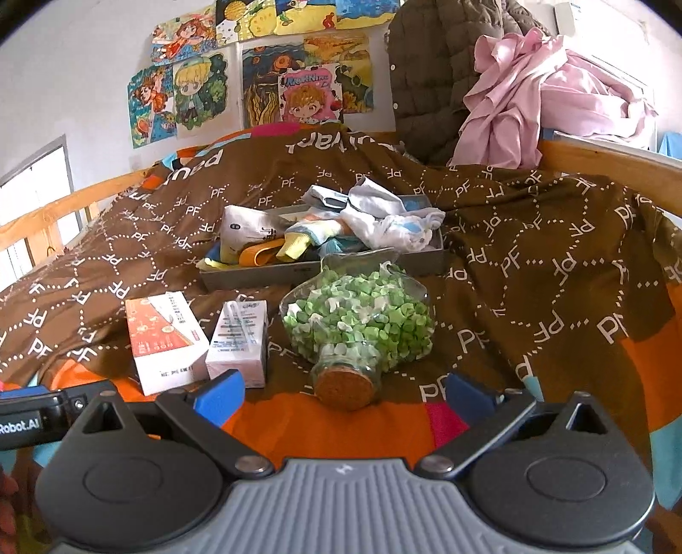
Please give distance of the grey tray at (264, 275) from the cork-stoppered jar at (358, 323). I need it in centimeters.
20.0 centimeters
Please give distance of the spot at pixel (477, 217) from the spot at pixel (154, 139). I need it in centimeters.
133.8 centimeters
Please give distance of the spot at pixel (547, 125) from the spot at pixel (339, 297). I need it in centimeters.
50.9 centimeters
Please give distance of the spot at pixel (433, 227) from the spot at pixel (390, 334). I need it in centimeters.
22.1 centimeters
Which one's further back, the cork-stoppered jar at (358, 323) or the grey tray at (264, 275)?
the grey tray
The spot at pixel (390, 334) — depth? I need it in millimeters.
256 millimeters
